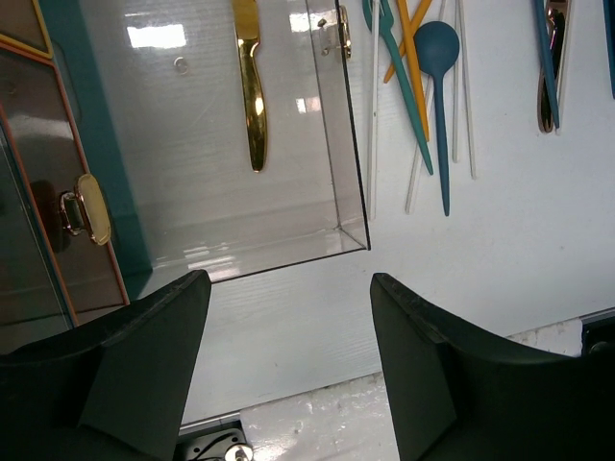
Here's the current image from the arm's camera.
gripper to the brown knife located at (253, 120): go left or go right? -> Left.
The blue fork located at (387, 19) is to the right of the end effector, true? -> Yes.
Estimate how much forward motion is left before the fingertips draw even with the blue fork located at (387, 19). Answer in m. Round it. -> Around 0.26 m.
